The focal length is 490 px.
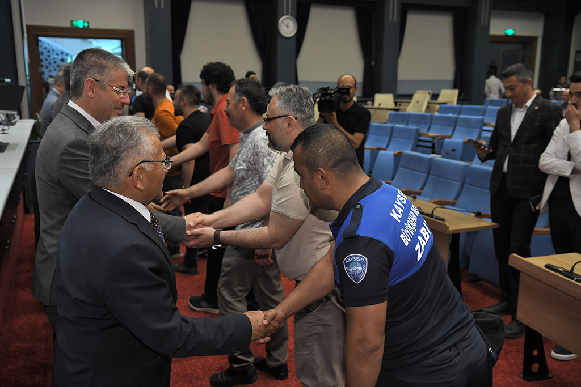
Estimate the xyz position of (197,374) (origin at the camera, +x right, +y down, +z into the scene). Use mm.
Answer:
(-498, 976, 2621)

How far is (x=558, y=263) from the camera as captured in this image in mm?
2316

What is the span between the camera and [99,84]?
1929 millimetres

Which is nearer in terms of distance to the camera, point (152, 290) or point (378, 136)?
point (152, 290)

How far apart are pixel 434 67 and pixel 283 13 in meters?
4.93

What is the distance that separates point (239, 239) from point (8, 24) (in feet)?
23.6

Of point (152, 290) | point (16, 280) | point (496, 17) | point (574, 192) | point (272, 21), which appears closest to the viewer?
point (152, 290)

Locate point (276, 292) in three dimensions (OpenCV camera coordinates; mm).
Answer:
(-79, 537, 2652)

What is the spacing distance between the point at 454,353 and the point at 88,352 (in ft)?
3.22

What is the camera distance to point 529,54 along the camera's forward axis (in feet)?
50.4

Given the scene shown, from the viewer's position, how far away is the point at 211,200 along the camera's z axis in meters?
3.24

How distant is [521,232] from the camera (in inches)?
120

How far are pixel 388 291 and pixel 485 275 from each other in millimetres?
2699

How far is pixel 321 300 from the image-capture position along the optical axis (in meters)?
1.90

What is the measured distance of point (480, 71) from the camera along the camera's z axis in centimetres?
1349

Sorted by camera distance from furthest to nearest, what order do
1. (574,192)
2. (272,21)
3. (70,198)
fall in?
(272,21)
(574,192)
(70,198)

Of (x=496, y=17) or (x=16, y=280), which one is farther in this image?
(x=496, y=17)

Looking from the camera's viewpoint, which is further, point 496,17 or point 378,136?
point 496,17

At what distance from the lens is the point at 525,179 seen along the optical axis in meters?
2.99

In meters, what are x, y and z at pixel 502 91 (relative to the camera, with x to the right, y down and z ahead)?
(5.88, -2.83, 13.53)

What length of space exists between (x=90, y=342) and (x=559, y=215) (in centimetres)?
264

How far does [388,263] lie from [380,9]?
12.3m

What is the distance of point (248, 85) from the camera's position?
2539 mm
